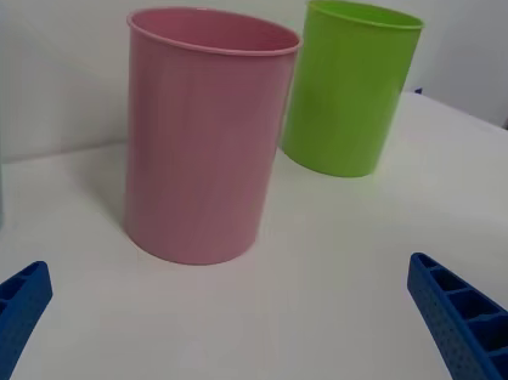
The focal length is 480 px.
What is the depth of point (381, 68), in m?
0.618
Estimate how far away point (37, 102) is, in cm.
58.6
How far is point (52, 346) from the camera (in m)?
0.369
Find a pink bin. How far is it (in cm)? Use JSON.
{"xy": [205, 112], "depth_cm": 39.6}
